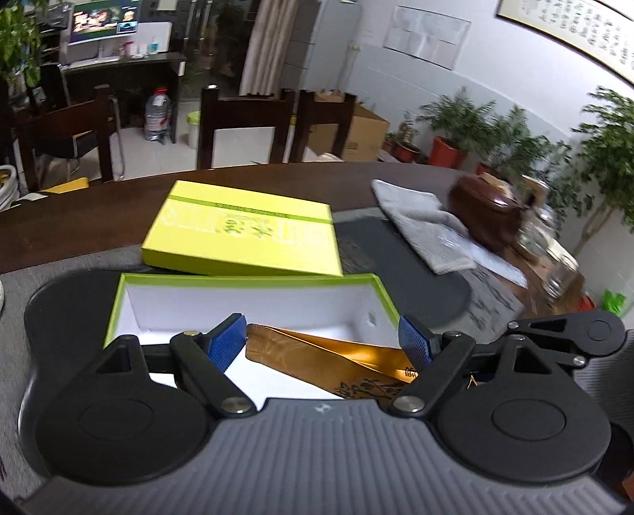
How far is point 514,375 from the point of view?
64 millimetres

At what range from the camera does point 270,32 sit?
2.939 metres

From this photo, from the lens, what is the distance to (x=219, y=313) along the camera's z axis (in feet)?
1.031

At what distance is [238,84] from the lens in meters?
3.413

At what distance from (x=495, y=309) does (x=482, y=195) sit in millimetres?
282

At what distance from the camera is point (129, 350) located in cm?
7.6

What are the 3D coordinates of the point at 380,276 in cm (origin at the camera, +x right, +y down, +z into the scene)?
(10.0, 4.7, 50.1)

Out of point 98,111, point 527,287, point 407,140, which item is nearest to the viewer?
point 527,287

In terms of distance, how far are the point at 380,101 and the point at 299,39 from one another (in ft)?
4.253

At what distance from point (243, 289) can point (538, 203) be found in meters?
0.904

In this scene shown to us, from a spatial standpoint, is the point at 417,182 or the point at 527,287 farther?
the point at 417,182

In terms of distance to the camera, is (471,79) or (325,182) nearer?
(325,182)

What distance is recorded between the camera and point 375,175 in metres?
0.833

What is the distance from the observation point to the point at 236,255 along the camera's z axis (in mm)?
400

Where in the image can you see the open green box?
[253,305]

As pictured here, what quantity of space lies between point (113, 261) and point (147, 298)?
0.152m

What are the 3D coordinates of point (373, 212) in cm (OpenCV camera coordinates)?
(11.6, -8.1, 66.1)

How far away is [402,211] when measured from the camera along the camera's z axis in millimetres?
666
